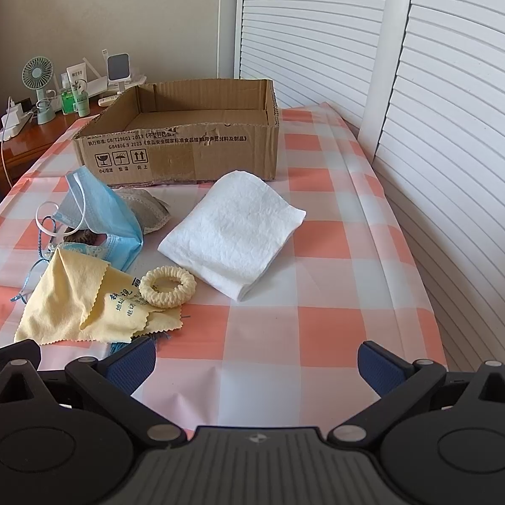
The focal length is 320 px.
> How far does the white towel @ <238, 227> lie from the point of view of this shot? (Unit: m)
0.288 meters
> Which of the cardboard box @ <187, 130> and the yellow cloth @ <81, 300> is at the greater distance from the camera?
the cardboard box
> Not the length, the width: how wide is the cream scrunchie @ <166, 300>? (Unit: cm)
4.8 centimeters
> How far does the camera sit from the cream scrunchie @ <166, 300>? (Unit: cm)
24.6 centimeters
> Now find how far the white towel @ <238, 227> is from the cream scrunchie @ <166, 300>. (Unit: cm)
9.5 centimeters
